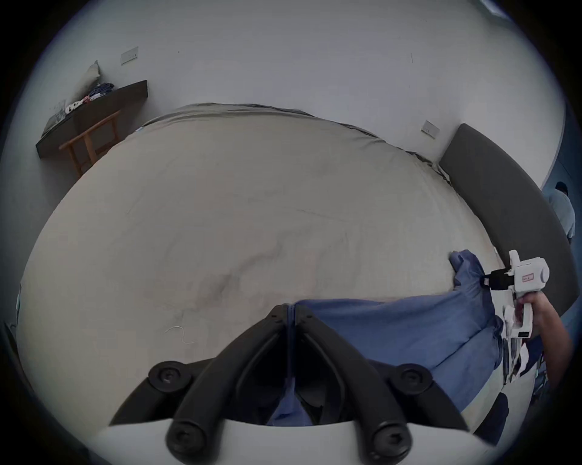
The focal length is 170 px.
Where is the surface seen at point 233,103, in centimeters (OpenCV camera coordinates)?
(-34.9, -78.6, 81.0)

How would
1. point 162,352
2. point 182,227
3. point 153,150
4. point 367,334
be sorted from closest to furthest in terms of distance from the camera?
point 162,352 < point 367,334 < point 182,227 < point 153,150

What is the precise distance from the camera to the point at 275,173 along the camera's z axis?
388 mm

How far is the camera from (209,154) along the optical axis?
1.296ft

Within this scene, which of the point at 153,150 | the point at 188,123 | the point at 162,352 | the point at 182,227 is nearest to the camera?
the point at 162,352

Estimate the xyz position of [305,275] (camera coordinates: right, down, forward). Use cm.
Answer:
(2.0, 6.2, 24.2)

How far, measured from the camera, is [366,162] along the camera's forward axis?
1.853ft

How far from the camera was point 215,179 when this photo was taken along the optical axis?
33.6 centimetres

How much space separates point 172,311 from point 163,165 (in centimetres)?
36.5

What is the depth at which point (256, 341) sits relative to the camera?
0.07m

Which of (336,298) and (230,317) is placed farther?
(336,298)

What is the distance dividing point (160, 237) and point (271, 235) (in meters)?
0.18

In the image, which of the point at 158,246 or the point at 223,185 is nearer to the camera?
the point at 158,246

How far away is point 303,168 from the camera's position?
1.403 ft

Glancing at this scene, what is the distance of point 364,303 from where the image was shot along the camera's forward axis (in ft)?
0.75

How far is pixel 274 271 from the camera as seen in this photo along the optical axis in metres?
0.24

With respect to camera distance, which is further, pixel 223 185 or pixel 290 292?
pixel 223 185

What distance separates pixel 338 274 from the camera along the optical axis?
255 millimetres

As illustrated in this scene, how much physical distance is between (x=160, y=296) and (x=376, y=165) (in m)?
0.72

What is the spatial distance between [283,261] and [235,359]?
195 millimetres

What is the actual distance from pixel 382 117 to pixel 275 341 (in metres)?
1.28

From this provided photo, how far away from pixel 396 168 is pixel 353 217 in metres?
0.50

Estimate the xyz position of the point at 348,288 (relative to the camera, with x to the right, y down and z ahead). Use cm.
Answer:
(8.6, 8.3, 24.2)
